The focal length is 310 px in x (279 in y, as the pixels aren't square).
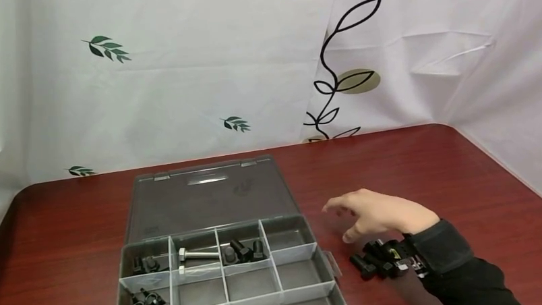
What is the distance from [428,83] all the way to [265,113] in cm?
35.3

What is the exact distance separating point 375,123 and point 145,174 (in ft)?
1.73

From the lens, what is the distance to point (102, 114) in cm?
54.2

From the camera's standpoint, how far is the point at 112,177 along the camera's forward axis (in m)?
0.64

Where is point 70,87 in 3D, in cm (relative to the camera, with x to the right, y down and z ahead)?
(-33.7, -12.1, 49.0)

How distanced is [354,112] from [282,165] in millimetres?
203

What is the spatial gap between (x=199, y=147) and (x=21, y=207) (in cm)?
38.3

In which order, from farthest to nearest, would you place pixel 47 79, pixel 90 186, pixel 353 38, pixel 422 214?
pixel 90 186
pixel 353 38
pixel 47 79
pixel 422 214

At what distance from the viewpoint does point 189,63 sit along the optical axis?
513mm

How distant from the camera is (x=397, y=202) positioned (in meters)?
0.41

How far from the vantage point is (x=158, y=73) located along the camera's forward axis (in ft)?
1.68

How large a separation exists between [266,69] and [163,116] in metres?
0.22

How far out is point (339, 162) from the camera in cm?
71.3

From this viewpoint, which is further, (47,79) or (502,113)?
(502,113)

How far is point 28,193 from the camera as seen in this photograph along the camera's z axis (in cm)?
60.8

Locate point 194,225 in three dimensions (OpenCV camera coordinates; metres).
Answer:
(-0.186, 0.196, 0.735)

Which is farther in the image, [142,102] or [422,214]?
[142,102]

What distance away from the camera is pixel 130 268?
47.3 centimetres

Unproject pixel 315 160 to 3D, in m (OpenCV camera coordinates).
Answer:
(0.100, 0.020, 0.723)

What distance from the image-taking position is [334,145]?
2.487 ft

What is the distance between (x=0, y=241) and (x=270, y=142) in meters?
0.56

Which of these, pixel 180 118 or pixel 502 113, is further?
pixel 502 113

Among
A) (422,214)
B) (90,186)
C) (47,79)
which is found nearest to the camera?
(422,214)
